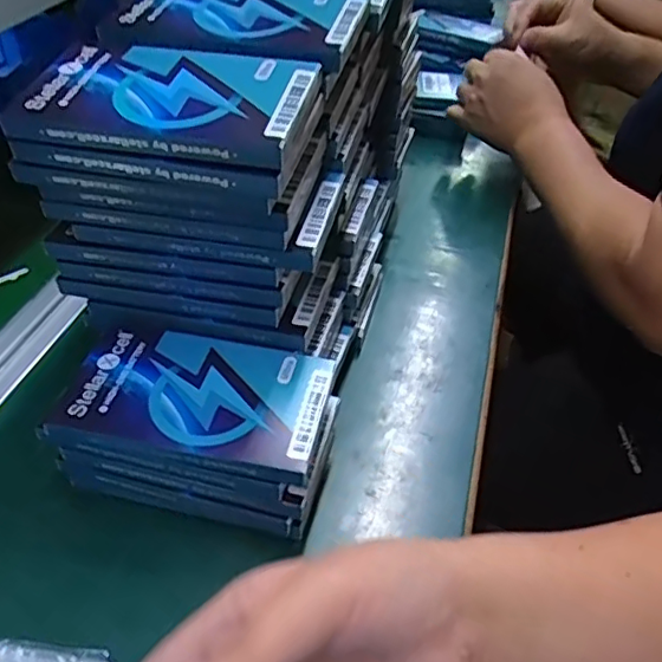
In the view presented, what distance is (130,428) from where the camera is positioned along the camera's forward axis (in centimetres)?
32.9

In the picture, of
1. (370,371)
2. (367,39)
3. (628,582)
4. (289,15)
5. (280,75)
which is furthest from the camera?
(370,371)

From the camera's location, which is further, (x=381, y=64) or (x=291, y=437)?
(x=381, y=64)

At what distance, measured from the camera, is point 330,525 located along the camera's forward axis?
0.362m

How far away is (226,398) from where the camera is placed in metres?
0.342

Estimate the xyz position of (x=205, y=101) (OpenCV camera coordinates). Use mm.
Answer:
(-58, -105, 304)

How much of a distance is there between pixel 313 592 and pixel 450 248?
1.349 ft

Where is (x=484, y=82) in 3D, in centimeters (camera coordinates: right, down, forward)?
(13.9, -22.5, 59.9)

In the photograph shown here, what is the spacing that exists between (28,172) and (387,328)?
25.8 cm

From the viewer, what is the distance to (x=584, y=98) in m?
1.037

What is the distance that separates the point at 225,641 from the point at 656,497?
0.505 meters

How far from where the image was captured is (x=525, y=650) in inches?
10.01

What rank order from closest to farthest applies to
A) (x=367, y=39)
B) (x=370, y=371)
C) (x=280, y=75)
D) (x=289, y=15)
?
(x=280, y=75), (x=289, y=15), (x=367, y=39), (x=370, y=371)

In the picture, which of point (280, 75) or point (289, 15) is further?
point (289, 15)

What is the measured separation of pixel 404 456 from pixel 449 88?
1.558 feet

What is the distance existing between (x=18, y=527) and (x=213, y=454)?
0.419 ft

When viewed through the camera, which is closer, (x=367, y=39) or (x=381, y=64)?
(x=367, y=39)

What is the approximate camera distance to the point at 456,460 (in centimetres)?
39.8

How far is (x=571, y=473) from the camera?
0.633 meters

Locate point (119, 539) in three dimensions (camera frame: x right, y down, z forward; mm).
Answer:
(-113, 112, 354)

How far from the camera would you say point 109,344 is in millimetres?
373

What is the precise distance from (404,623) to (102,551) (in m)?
0.195

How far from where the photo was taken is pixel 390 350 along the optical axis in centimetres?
47.5
